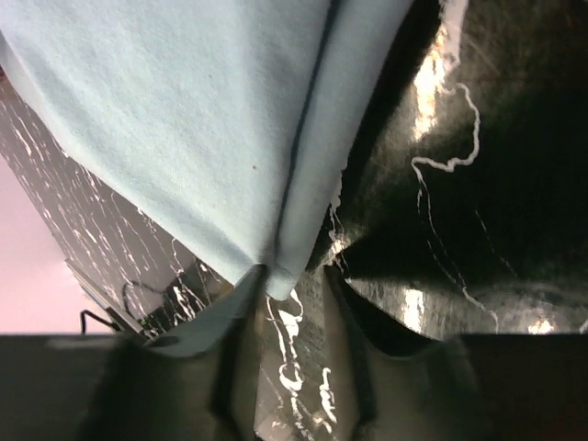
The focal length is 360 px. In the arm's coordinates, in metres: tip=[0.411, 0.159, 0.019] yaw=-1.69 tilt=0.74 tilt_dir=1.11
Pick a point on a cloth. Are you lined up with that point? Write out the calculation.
Cloth: pixel (217, 110)
Going straight down, the gripper lands at: (295, 269)
Offset right in the image ≈ -0.030 m
Offset up in the image ≈ 0.062 m
Image right, in the arm's axes = (cos(yaw), sin(yaw)) = (cos(-1.69), sin(-1.69)) = (-0.119, -0.993)
Image up, in the arm's axes = (-sin(yaw), cos(yaw)) = (0.993, -0.119)
Move = offset right × image right + offset up × image up = -0.030 × (-0.119, -0.993) + 0.062 × (0.993, -0.119) = (0.065, 0.022) m
New position = tip + move = (0.411, 0.159) + (0.065, 0.022) = (0.476, 0.181) m
Length of the move = √(0.065² + 0.022²) = 0.069 m
Lined up (within 0.02 m)? 0.069 ≥ 0.02, so no
